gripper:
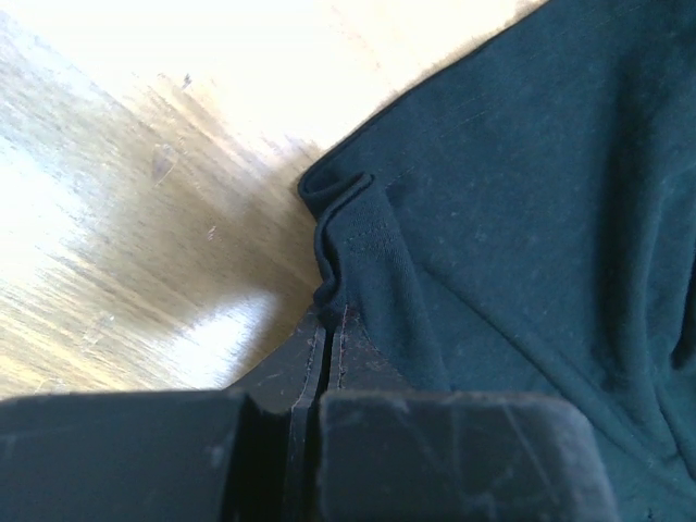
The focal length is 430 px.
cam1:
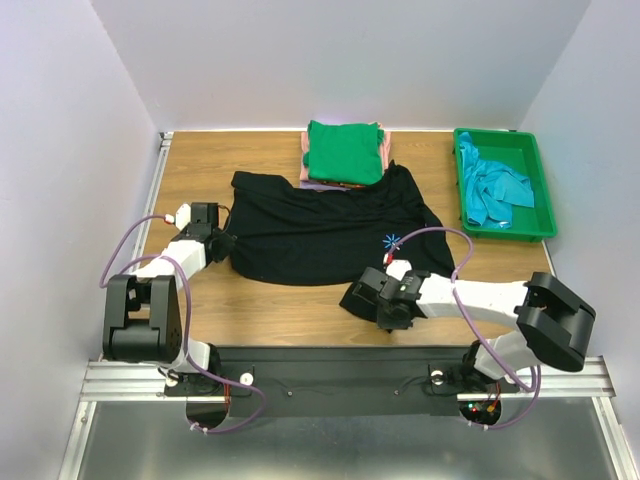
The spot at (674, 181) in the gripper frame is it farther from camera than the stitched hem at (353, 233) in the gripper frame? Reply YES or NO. YES
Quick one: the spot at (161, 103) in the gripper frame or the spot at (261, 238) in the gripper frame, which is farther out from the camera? spot at (261, 238) in the gripper frame
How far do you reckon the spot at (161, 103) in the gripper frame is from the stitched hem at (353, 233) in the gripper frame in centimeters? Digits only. 7.5
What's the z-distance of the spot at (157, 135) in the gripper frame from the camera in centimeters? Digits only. 12.8
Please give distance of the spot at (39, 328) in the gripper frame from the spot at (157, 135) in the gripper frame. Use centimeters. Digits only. 7.2
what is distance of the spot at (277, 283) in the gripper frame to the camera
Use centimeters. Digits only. 16.0
